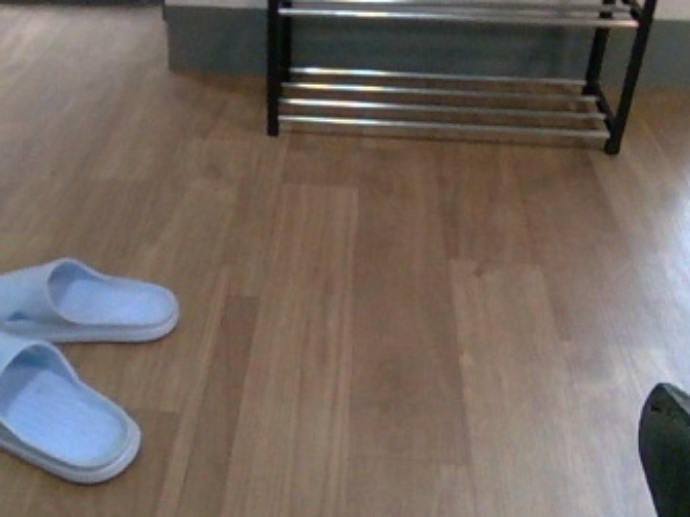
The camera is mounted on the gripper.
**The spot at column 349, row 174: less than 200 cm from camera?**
yes

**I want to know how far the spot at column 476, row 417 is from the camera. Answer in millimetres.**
800 mm

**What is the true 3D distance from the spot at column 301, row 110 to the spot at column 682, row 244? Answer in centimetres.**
57.1 cm

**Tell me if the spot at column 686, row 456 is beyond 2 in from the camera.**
yes

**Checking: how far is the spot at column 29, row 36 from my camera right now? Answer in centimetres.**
154.1 cm

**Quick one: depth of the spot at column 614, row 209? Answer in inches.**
44.1 in

